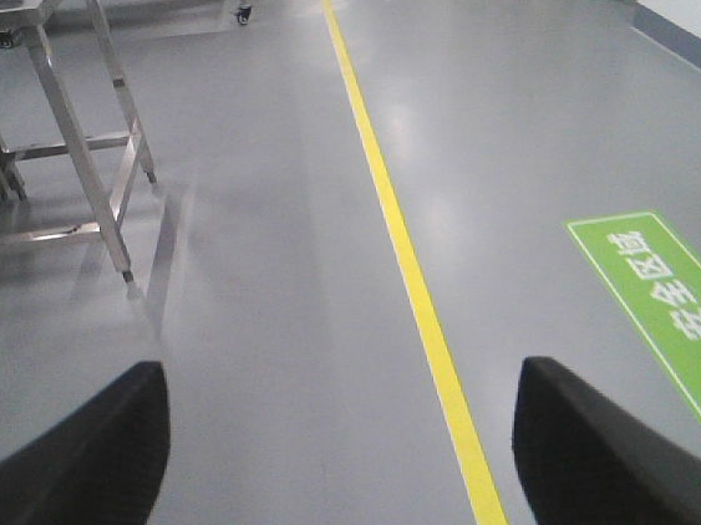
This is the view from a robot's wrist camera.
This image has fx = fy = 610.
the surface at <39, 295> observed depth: 69.4 in
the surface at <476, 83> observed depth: 105.2 in
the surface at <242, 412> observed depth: 54.3 in
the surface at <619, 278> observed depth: 60.4 in
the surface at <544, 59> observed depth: 111.0 in
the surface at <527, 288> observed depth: 64.0 in
